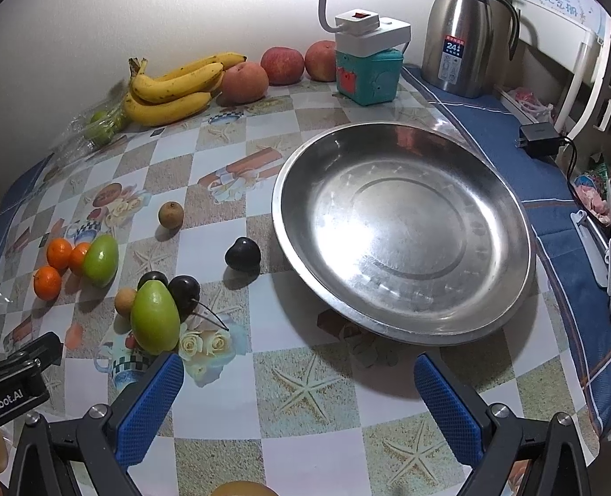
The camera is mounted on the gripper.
how far away is the surface at [215, 282] from the tray located at [515, 290]
Measure in centimeters. A rough figure will do.
24

how far away is the surface at [482, 263] from the surface at [156, 341]
Measure in centimeters. A rough figure will do.
27

how far away is the surface at [111, 203] from the surface at [192, 425]
Measure in centimeters. A rough figure will do.
28

how far away is the surface at [181, 100] from the surface at [322, 255]
Measure in centimeters. A rough figure will do.
34

How far is the surface at [322, 255] from me, looking through this camera in centimeters? A rough figure will do.
21

The tray located at [515, 290] is how far from the camera in centimeters? A rough figure will do.
16

Say the depth of the surface at [192, 425]. Measure in centimeters. A rough figure will do.
15

Work out how far the surface at [215, 282] is from the camera's viewpoint. Measure in centimeters. A rough figure will do.
21

